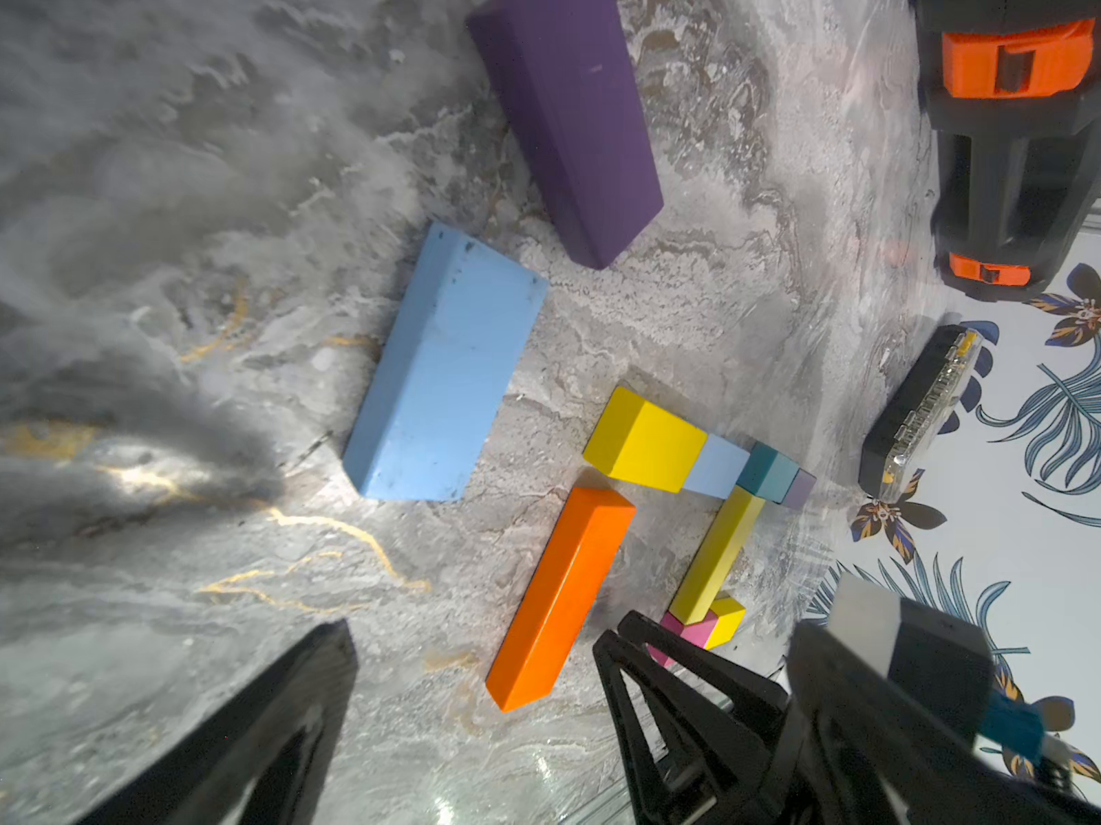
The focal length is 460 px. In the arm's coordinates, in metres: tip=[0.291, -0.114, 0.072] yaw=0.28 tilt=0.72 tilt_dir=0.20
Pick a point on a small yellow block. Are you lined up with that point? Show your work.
Small yellow block: at (729, 611)
Where the gripper would land if lowered straight down: (429, 490)
Offset right in the image ≈ 0.206 m
Offset up in the image ≈ -0.226 m
Image right, in the arm's axes = (cos(yaw), sin(yaw)) = (cos(0.28), sin(0.28)) = (0.961, 0.276)
Image up, in the arm's axes = (-sin(yaw), cos(yaw)) = (-0.276, 0.961)
Move = offset right × image right + offset up × image up = 0.206 × (0.961, 0.276) + (-0.226) × (-0.276, 0.961) = (0.260, -0.160) m
New position = tip + move = (0.291, -0.114) + (0.260, -0.160) = (0.551, -0.274) m
Distance to move = √(0.260² + (-0.160)²) = 0.305 m
Lined up (within 0.02 m)? 0.305 ≥ 0.02, so no
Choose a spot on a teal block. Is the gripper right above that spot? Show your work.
Teal block: at (770, 471)
Where the gripper would land if lowered straight down: (429, 490)
Offset right in the image ≈ 0.205 m
Offset up in the image ≈ -0.093 m (as if seen from straight overhead; perspective puts the point's pixel above the landing spot)
Image right, in the arm's axes = (cos(yaw), sin(yaw)) = (cos(0.28), sin(0.28)) = (0.961, 0.276)
Image up, in the arm's axes = (-sin(yaw), cos(yaw)) = (-0.276, 0.961)
Move = offset right × image right + offset up × image up = 0.205 × (0.961, 0.276) + (-0.093) × (-0.276, 0.961) = (0.223, -0.033) m
New position = tip + move = (0.291, -0.114) + (0.223, -0.033) = (0.514, -0.147) m
Distance to move = √(0.223² + (-0.033)²) = 0.225 m
Lined up (within 0.02 m)? 0.225 ≥ 0.02, so no
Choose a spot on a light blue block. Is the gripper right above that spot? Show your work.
Light blue block: at (472, 302)
Where the gripper would land if lowered straight down: (429, 490)
Offset right in the image ≈ 0.012 m
Offset up in the image ≈ 0.056 m
Image right, in the arm's axes = (cos(yaw), sin(yaw)) = (cos(0.28), sin(0.28)) = (0.961, 0.276)
Image up, in the arm's axes = (-sin(yaw), cos(yaw)) = (-0.276, 0.961)
Move = offset right × image right + offset up × image up = 0.012 × (0.961, 0.276) + 0.056 × (-0.276, 0.961) = (-0.004, 0.057) m
New position = tip + move = (0.291, -0.114) + (-0.004, 0.057) = (0.287, -0.057) m
Distance to move = √((-0.004)² + 0.057²) = 0.057 m
Lined up (within 0.02 m)? 0.057 ≥ 0.02, so no
